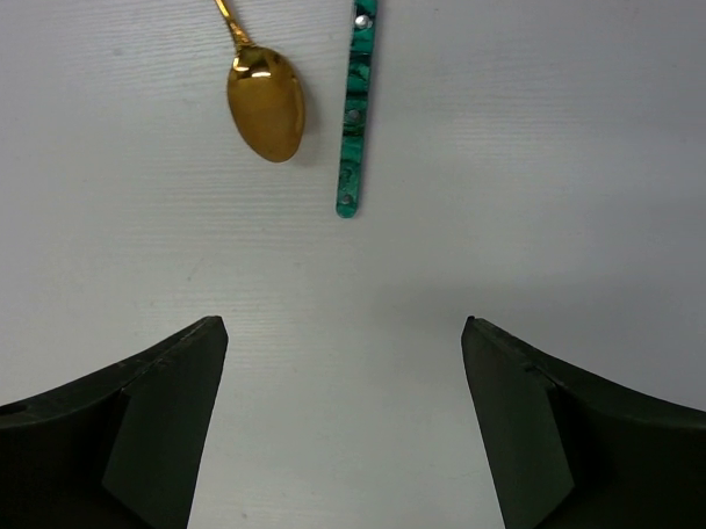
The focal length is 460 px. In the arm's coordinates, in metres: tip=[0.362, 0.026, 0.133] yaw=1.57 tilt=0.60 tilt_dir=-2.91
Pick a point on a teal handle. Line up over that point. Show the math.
Teal handle: at (354, 103)
Going straight down, the gripper lands at: (378, 239)
Error right in the picture ≈ -0.012 m
Error up in the picture ≈ 0.077 m
Picture right, in the arm's axes = (cos(yaw), sin(yaw)) = (cos(1.57), sin(1.57)) = (0.001, 1.000)
Picture up, in the arm's axes = (-sin(yaw), cos(yaw)) = (-1.000, 0.001)
Move = error right × picture right + error up × picture up = -0.012 × (0.001, 1.000) + 0.077 × (-1.000, 0.001) = (-0.077, -0.012) m
Target = tip + move = (0.362, 0.026) + (-0.077, -0.012) = (0.285, 0.014) m
Distance to move = √((-0.077)² + (-0.012)²) = 0.078 m
Lined up already (within 0.02 m)? 0.078 ≥ 0.02, so no
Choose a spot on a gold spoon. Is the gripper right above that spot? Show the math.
Gold spoon: at (266, 102)
Going straight down, the gripper lands at: (378, 239)
Error right in the picture ≈ -0.057 m
Error up in the picture ≈ 0.078 m
Picture right, in the arm's axes = (cos(yaw), sin(yaw)) = (cos(1.57), sin(1.57)) = (0.001, 1.000)
Picture up, in the arm's axes = (-sin(yaw), cos(yaw)) = (-1.000, 0.001)
Move = error right × picture right + error up × picture up = -0.057 × (0.001, 1.000) + 0.078 × (-1.000, 0.001) = (-0.078, -0.057) m
Target = tip + move = (0.362, 0.026) + (-0.078, -0.057) = (0.284, -0.031) m
Distance to move = √((-0.078)² + (-0.057)²) = 0.097 m
Lined up (within 0.02 m)? 0.097 ≥ 0.02, so no
